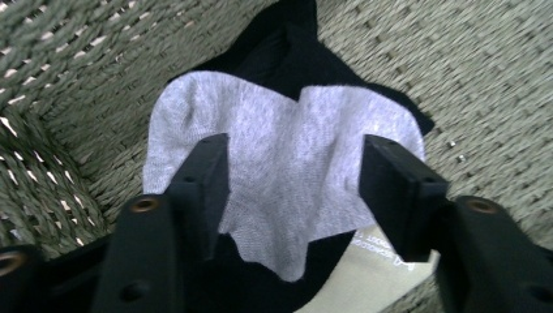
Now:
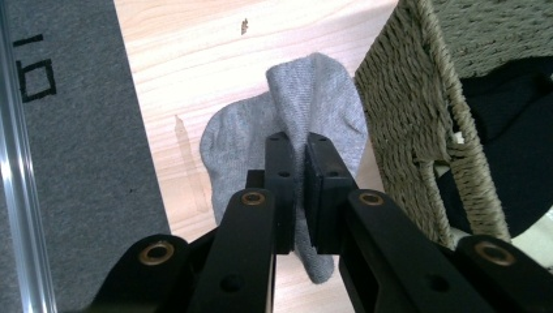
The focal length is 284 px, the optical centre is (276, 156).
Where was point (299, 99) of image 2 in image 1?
moved
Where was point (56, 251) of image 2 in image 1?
out of view
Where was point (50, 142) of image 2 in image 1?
out of view
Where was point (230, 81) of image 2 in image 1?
out of view
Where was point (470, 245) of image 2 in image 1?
on the gripper
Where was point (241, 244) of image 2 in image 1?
on the gripper
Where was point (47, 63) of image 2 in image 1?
out of view
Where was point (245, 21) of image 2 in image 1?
out of view
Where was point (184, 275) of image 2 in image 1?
on the gripper
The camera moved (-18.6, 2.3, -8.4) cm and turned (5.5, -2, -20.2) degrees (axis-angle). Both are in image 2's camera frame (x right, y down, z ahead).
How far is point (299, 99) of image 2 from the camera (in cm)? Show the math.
Match in image 1: it moved, so can't triangulate
Estimated depth ≈ 11.7 cm
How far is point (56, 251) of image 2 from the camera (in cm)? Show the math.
Match in image 1: out of view, so can't triangulate
Estimated depth ≈ 87.5 cm
